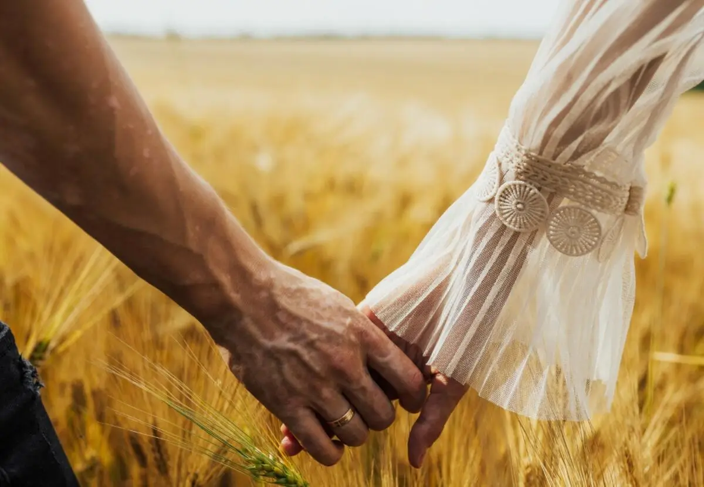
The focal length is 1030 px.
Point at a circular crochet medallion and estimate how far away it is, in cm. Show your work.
Location: (574, 231)
Endpoints: (548, 220), (598, 242)
Apparent size = sqrt((598 - 548)^2 + (242 - 220)^2) = 55 px
True size: about 3.8 cm
Depth = focal length * true size / apparent size = 1030 * 3.8 / 55 = 71.2 cm
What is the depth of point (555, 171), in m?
0.72
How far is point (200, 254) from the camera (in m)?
0.67
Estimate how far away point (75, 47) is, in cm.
58.6
